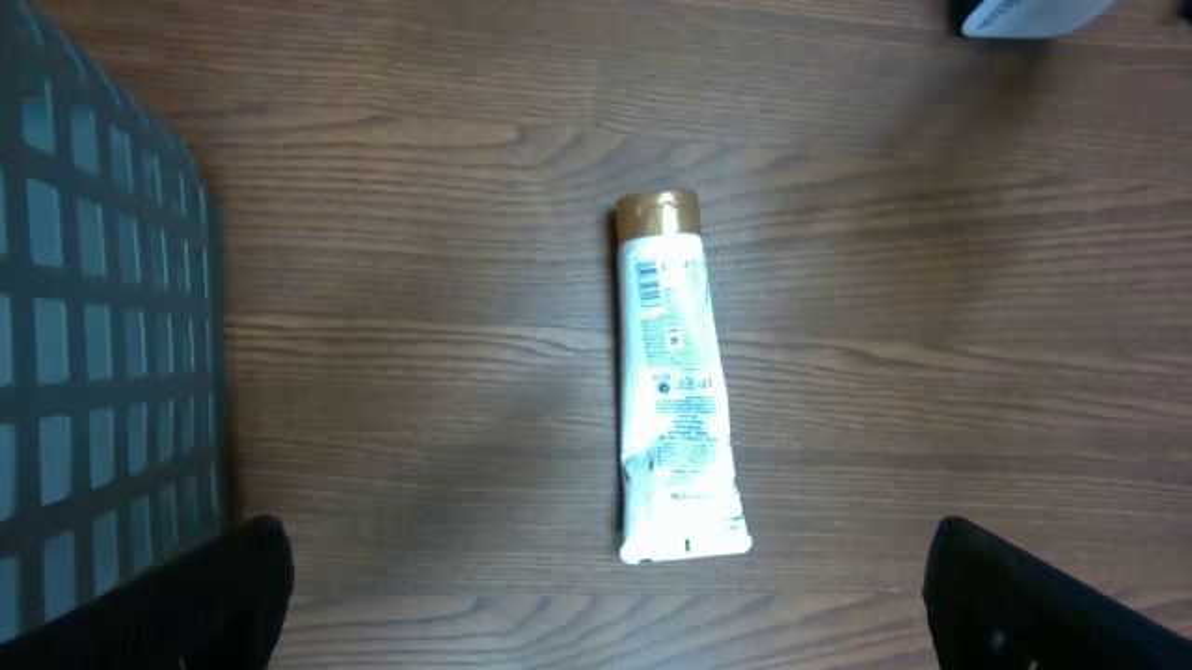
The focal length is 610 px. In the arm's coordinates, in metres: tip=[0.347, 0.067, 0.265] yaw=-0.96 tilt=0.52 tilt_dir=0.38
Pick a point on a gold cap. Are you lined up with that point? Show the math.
Gold cap: at (660, 213)
Spot straight below the gripper: (536, 414)
Gap right in the image ≈ 0.064 m
Gap up in the image ≈ 0.113 m
Image right, in the arm's axes = (cos(yaw), sin(yaw)) = (cos(-0.96), sin(-0.96)) = (0.574, -0.819)
Image up, in the arm's axes = (-sin(yaw), cos(yaw)) = (0.819, 0.574)
Move = gap right × image right + gap up × image up = 0.064 × (0.574, -0.819) + 0.113 × (0.819, 0.574) = (0.129, 0.012) m
New position = tip + move = (0.347, 0.067) + (0.129, 0.012) = (0.476, 0.079) m
Length of the move = √(0.129² + 0.012²) = 0.130 m
Lined up (within 0.02 m)? 0.130 ≥ 0.02, so no
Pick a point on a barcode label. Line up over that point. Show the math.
Barcode label: at (647, 268)
Spot straight below the gripper: (536, 414)
Gap right in the image ≈ 0.057 m
Gap up in the image ≈ 0.082 m
Image right, in the arm's axes = (cos(yaw), sin(yaw)) = (cos(-0.96), sin(-0.96)) = (0.574, -0.819)
Image up, in the arm's axes = (-sin(yaw), cos(yaw)) = (0.819, 0.574)
Move = gap right × image right + gap up × image up = 0.057 × (0.574, -0.819) + 0.082 × (0.819, 0.574) = (0.100, 0.000) m
New position = tip + move = (0.347, 0.067) + (0.100, 0.000) = (0.447, 0.067) m
Length of the move = √(0.100² + 0.000²) = 0.100 m
Lined up before the move (within 0.02 m)? 0.100 ≥ 0.02, so no
